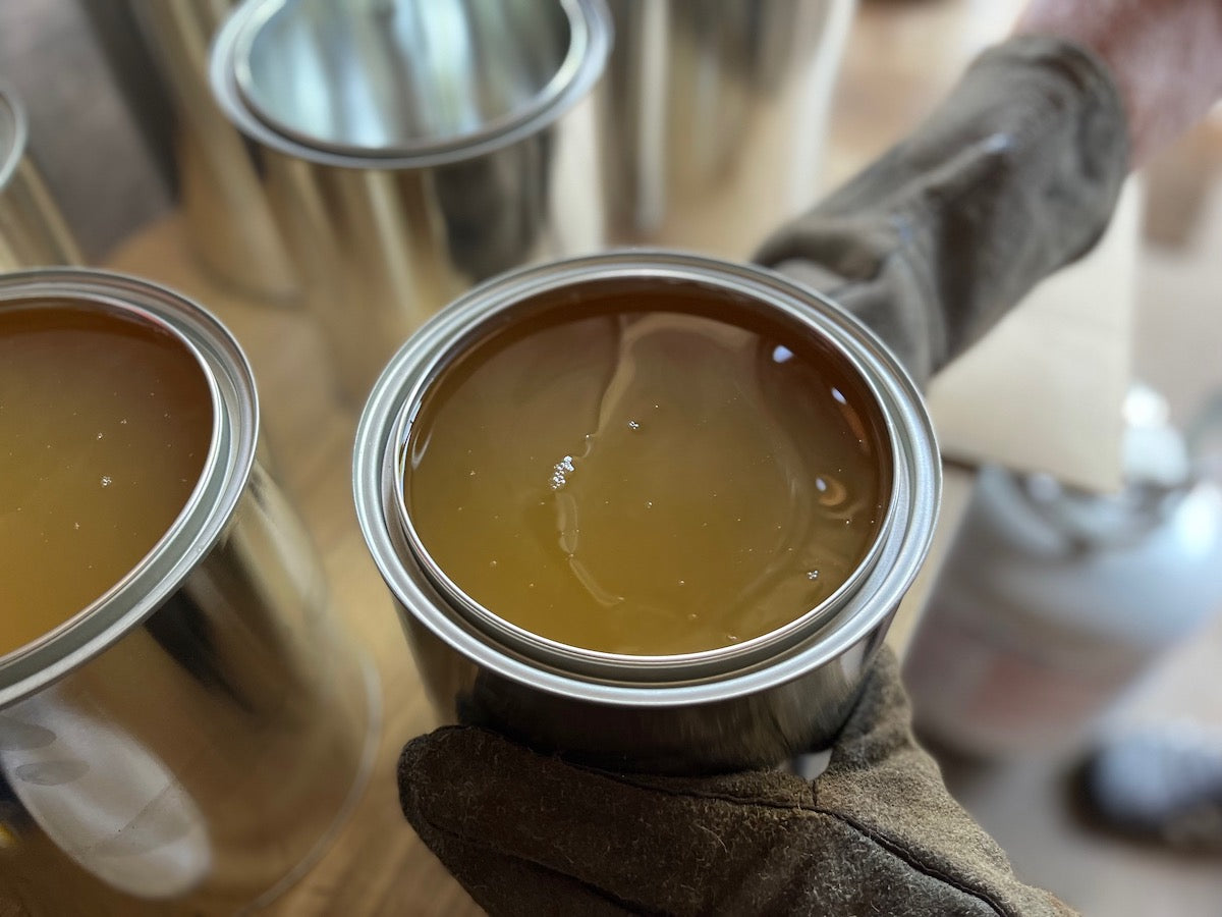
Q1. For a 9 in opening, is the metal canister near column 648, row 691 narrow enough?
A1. yes

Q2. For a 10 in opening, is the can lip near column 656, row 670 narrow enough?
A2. yes

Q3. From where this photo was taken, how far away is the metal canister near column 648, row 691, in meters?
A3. 0.285 m

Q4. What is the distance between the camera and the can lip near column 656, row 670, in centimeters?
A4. 28.4 cm

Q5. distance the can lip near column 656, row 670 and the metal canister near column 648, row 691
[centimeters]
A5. 0.4 cm

